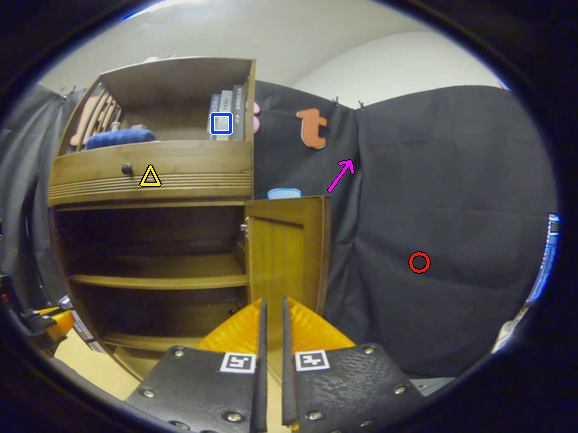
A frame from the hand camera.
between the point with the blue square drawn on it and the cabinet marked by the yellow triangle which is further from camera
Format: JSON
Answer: {"estimate": "point with the blue square drawn on it"}
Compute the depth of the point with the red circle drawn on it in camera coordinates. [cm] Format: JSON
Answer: {"estimate_cm": 69.7}
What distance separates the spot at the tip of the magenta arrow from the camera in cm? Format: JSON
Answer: {"estimate_cm": 107.6}
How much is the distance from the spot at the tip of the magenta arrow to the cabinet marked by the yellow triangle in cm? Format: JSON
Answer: {"estimate_cm": 104.3}
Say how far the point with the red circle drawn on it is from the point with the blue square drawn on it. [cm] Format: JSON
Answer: {"estimate_cm": 98.7}
